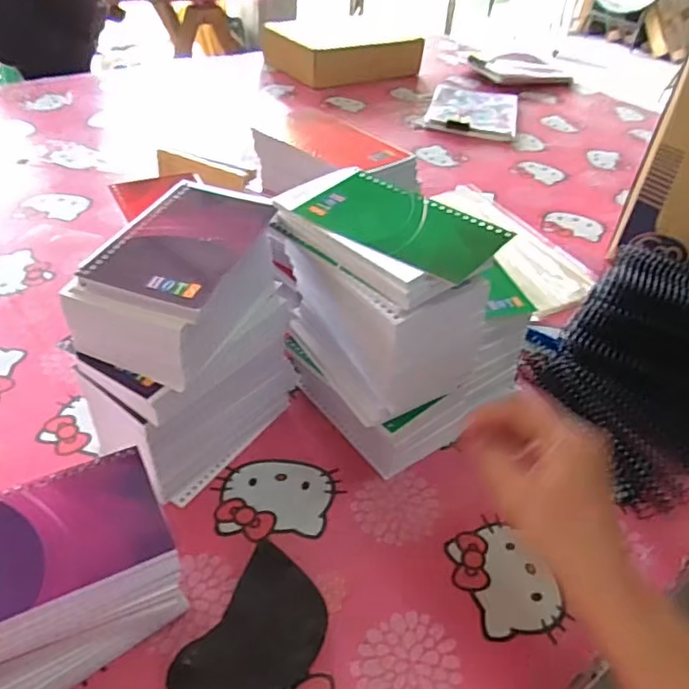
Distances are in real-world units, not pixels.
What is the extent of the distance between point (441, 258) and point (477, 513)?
20.3 cm

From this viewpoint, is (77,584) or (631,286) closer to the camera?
(77,584)

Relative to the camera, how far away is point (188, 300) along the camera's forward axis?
1.147 feet

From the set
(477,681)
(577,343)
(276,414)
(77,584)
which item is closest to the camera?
(77,584)

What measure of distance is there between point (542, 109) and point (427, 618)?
1.040 metres

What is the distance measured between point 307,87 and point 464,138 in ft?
1.084

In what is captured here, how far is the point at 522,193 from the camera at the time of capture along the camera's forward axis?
2.852 ft

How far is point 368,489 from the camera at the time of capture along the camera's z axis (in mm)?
464

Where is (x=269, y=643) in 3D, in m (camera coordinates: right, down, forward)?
(-0.043, 0.173, 0.348)

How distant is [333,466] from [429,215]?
20.9 centimetres

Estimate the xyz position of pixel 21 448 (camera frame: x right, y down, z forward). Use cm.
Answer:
(-25.2, 8.1, 46.8)

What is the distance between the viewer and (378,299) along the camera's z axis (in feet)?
1.217

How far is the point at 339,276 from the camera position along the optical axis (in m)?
0.395

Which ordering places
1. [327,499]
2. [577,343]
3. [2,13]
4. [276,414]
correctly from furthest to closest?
[2,13] → [577,343] → [276,414] → [327,499]

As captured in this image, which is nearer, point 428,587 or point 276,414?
point 428,587

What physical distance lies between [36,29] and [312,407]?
1.603 m

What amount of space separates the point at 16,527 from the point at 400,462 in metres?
0.263

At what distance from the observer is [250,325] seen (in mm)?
427

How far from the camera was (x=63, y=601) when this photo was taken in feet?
1.009

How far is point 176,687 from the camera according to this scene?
0.336 metres

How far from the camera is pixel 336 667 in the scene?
36.6 cm

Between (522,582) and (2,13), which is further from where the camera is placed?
(2,13)

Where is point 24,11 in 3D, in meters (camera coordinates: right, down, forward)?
(-0.836, -0.871, 1.568)
